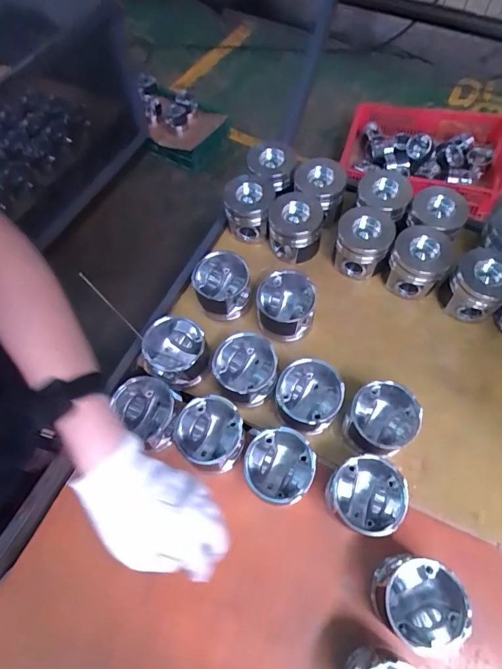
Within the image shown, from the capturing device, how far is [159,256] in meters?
1.516

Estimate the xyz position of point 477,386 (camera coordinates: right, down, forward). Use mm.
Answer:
(358, 83, 654)

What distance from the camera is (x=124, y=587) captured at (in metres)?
0.557

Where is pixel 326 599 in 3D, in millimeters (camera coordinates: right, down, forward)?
(98, 344, 537)

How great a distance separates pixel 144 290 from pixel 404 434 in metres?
1.112

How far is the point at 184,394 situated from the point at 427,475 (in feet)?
1.277

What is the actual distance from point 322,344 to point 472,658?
455mm

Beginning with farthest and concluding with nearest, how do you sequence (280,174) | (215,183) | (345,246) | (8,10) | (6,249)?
(215,183) > (8,10) > (280,174) > (345,246) > (6,249)

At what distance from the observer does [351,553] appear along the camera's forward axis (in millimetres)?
561

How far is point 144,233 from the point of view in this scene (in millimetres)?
1570

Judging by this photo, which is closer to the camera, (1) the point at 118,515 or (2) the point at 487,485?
(1) the point at 118,515

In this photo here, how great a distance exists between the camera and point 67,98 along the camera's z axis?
4.628 feet

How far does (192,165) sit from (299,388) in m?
1.380

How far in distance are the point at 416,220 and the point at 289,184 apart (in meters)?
0.242

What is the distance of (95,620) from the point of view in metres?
0.548

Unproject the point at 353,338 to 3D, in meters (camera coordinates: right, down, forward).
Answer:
(0.172, 0.007, 0.692)

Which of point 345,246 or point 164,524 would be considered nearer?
point 164,524

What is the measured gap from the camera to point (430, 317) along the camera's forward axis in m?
0.689

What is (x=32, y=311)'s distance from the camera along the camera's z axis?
14.07 inches

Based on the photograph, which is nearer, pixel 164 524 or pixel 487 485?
pixel 164 524

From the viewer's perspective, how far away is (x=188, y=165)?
1.719m

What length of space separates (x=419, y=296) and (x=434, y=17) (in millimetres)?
533

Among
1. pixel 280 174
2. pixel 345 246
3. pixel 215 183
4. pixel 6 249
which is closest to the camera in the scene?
pixel 6 249
